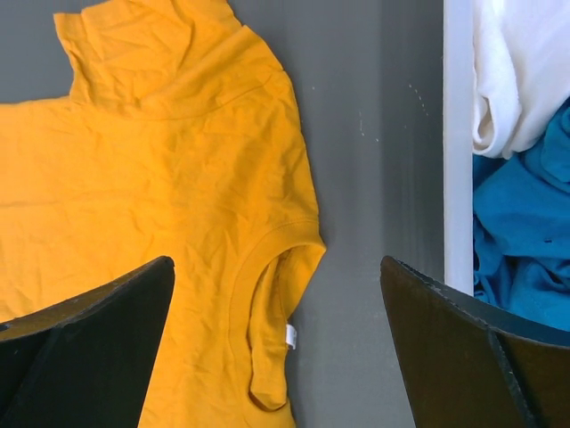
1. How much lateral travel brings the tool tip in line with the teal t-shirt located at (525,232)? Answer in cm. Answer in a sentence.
Relative to the jaws, the side-to-side position of the teal t-shirt located at (525,232) is 13.3 centimeters to the right.
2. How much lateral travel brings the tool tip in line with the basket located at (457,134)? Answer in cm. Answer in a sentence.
Relative to the jaws, the side-to-side position of the basket located at (457,134) is 9.2 centimeters to the right.
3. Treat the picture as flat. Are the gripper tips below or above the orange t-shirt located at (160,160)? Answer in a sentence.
In the picture, the gripper tips are below the orange t-shirt located at (160,160).
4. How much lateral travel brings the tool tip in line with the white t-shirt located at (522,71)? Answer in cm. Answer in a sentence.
Relative to the jaws, the side-to-side position of the white t-shirt located at (522,71) is 12.2 centimeters to the right.
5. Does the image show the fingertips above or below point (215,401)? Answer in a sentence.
The fingertips appear above point (215,401) in the image.
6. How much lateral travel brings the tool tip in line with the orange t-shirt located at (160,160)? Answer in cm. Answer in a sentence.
Relative to the jaws, the side-to-side position of the orange t-shirt located at (160,160) is 10.6 centimeters to the left.
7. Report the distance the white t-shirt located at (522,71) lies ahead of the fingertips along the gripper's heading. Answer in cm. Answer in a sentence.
Counting only the direction the gripper points, the white t-shirt located at (522,71) is ahead of the jaw tips by 8.4 centimeters.
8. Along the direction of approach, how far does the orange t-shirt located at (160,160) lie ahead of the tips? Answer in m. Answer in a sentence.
For the fingertips to be even with the orange t-shirt located at (160,160), the arm must advance 0.156 meters.
